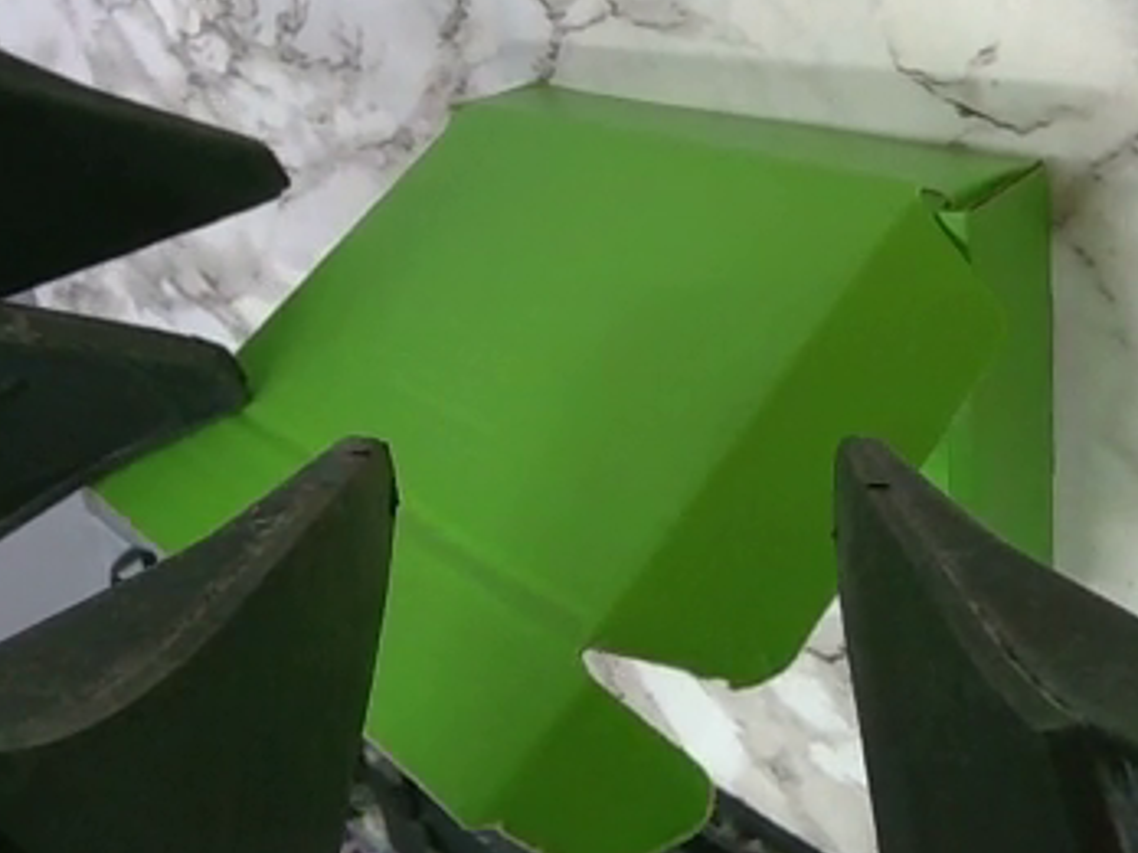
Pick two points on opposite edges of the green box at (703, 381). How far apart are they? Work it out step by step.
Actual size ~ 12.0 cm
Opposite edges: (371, 736), (926, 145)
Size in the image = sqrt((926 - 371)**2 + (736 - 145)**2) = 811 px
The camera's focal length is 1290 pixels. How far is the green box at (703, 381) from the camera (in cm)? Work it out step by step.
Distance = focal length * actual size / size in the image = 1290 * 12.0 / 811 = 19.1 cm
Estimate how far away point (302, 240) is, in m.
0.415
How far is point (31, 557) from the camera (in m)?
0.777
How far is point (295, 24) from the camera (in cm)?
36.6
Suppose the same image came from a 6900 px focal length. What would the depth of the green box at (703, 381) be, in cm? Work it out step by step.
Distance = focal length * actual size / size in the image = 6900 * 12.0 / 811 = 102.1 cm
